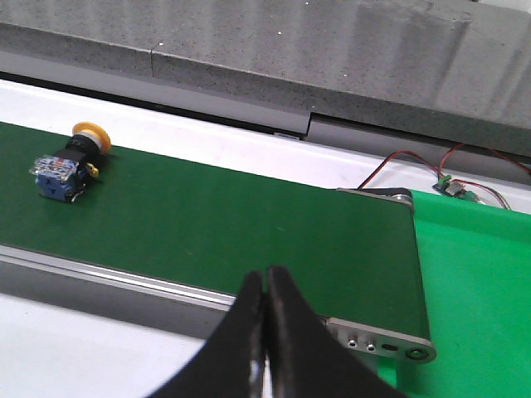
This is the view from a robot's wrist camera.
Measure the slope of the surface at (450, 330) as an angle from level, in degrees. 4°
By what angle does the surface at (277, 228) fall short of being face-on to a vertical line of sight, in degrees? 1°
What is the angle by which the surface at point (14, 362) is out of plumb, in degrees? 90°
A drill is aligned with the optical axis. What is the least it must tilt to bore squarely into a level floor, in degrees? 46°
